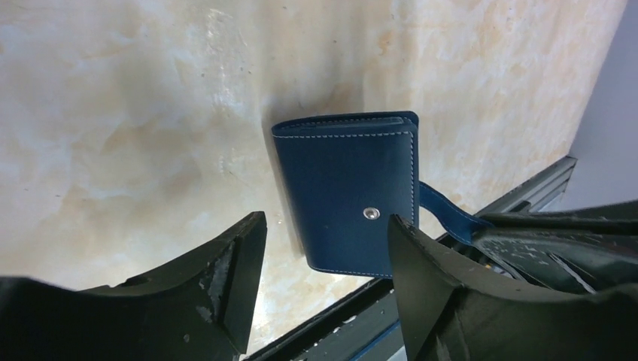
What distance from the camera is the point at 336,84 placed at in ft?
0.631

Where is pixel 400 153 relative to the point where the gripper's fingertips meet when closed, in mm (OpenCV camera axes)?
(38, -33, 11)

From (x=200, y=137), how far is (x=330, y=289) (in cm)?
17.3

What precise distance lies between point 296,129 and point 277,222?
67mm

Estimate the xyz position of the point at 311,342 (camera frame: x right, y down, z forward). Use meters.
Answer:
(-0.011, 0.143, 0.286)

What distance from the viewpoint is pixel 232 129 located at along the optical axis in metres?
0.162

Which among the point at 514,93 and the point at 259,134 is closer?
the point at 259,134

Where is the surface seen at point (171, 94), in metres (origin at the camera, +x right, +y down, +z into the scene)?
(-0.066, -0.037, 0.138)

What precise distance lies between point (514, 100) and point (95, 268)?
0.401 m

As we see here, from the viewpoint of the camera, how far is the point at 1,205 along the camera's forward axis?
0.383 ft

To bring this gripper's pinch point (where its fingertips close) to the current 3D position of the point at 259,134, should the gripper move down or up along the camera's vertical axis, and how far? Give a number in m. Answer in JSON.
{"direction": "up", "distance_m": 0.044}

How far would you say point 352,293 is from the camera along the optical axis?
30.3 cm

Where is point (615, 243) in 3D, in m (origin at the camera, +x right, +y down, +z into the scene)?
(0.135, 0.029, 0.149)

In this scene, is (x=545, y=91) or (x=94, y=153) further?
(x=545, y=91)

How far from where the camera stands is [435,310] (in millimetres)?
83

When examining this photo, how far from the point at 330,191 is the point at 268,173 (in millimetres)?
37

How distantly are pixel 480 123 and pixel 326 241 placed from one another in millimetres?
222

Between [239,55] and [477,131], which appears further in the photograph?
[477,131]

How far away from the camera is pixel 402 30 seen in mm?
209

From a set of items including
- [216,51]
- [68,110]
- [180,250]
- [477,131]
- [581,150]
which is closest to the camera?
[68,110]

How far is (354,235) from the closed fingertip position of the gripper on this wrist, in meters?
0.049

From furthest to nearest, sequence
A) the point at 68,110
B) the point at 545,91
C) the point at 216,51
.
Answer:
the point at 545,91 → the point at 216,51 → the point at 68,110

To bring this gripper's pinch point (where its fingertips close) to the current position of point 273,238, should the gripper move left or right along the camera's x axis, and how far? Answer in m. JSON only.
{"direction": "left", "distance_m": 0.032}

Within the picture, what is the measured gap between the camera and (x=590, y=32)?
16.84 inches

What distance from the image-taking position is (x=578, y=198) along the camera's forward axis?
0.656 metres

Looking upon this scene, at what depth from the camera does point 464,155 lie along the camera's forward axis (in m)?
0.331

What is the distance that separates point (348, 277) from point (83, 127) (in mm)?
220
